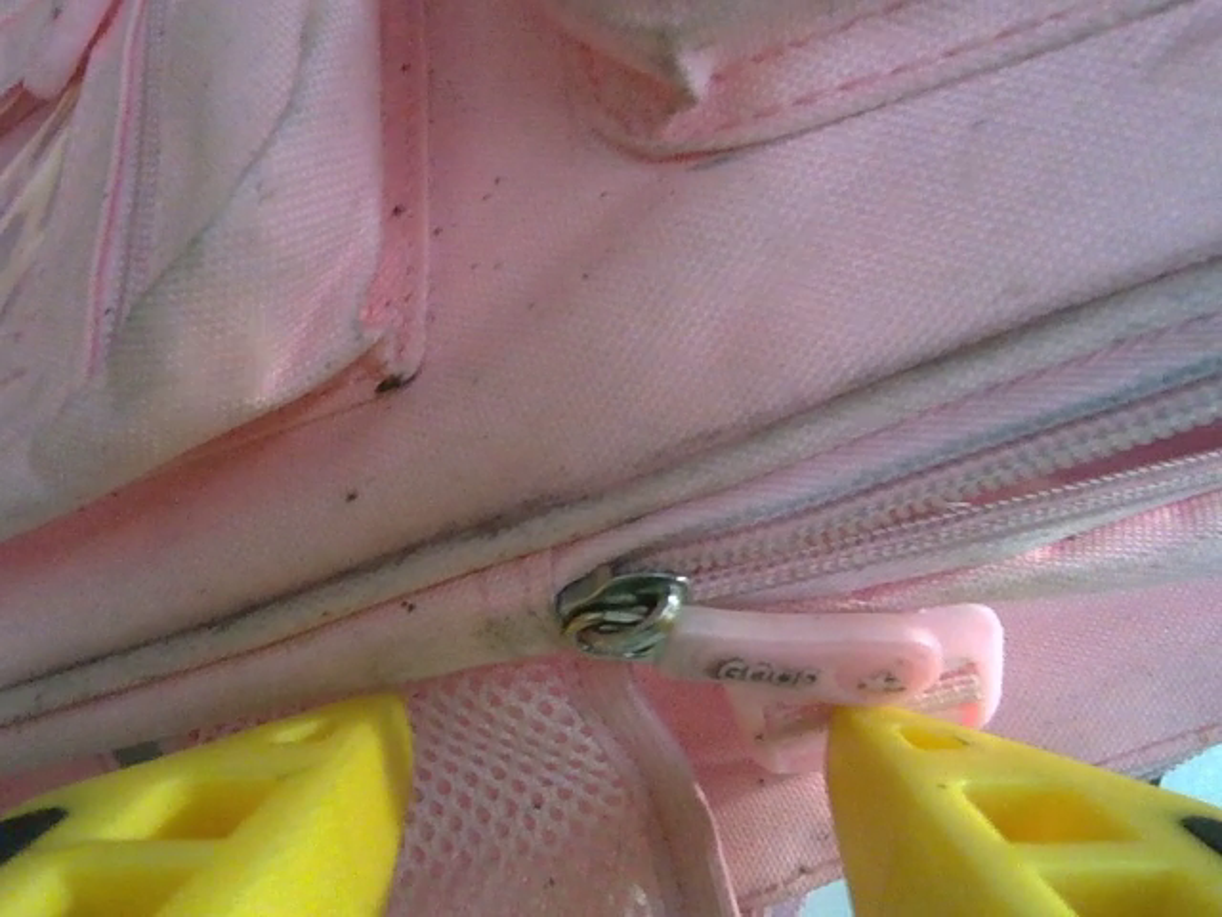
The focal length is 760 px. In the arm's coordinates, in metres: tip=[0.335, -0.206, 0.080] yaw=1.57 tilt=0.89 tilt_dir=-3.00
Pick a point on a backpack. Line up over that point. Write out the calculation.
Backpack: pixel (499, 476)
Where the gripper would land: (620, 738)
Error right in the picture ≈ -0.010 m
Error up in the picture ≈ 0.027 m
Picture right, in the arm's axes = (cos(yaw), sin(yaw)) = (cos(1.57), sin(1.57)) = (0.001, 1.000)
Picture up, in the arm's axes = (-sin(yaw), cos(yaw)) = (-1.000, 0.001)
Move = error right × picture right + error up × picture up = -0.010 × (0.001, 1.000) + 0.027 × (-1.000, 0.001) = (-0.027, -0.010) m
New position = tip + move = (0.335, -0.206) + (-0.027, -0.010) = (0.308, -0.216) m
Length of the move = √((-0.027)² + (-0.010)²) = 0.029 m
Already lined up (within 0.02 m)? 0.029 ≥ 0.02, so no
